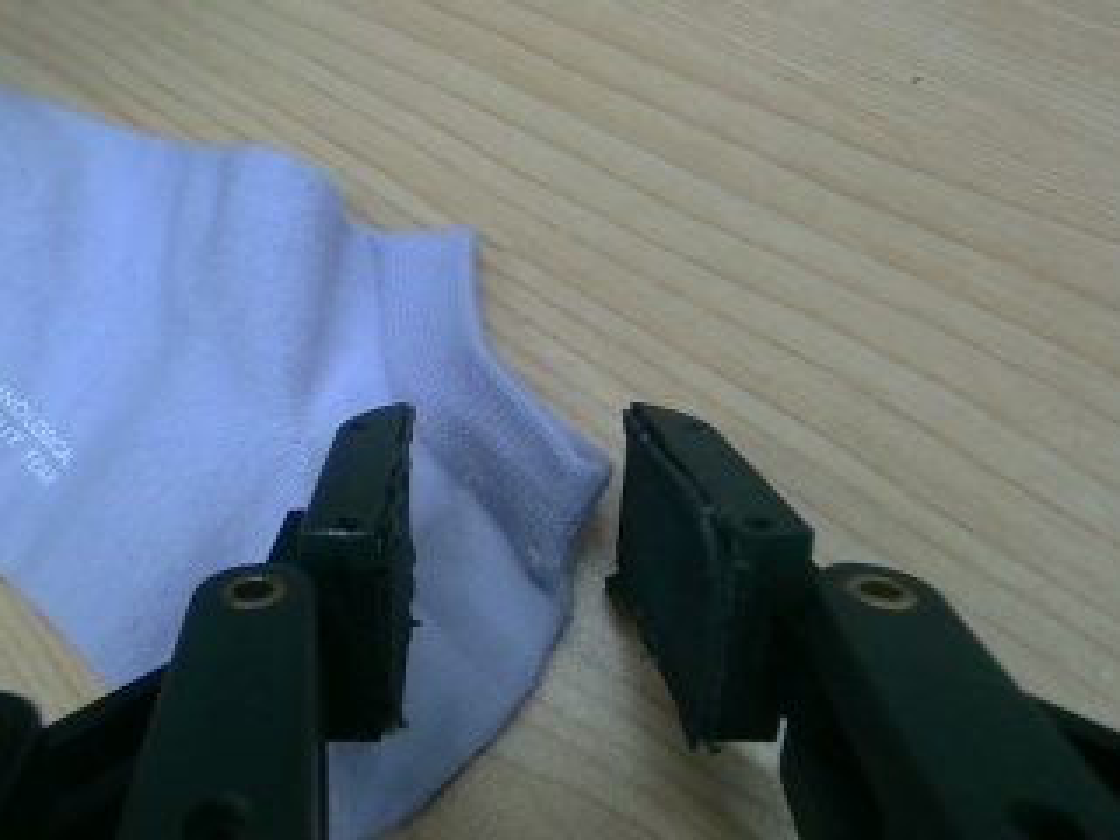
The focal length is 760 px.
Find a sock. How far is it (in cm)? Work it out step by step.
Pixel: (85, 337)
Opposite edges: (26, 593), (349, 220)
Span in pixels = sqrt((349 - 26)^2 + (593 - 220)^2) = 493 px
Real span: about 7.8 cm
Depth = focal length * real span / span in pixels = 760 * 7.8 / 493 = 12.0 cm
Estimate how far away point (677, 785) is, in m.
0.095
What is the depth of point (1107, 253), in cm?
12.2
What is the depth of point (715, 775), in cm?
9.5
